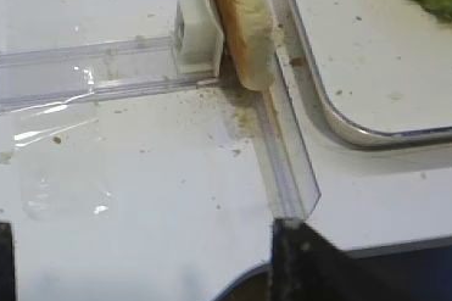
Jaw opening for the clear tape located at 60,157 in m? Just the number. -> 0.044
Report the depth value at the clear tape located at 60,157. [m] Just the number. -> 0.306
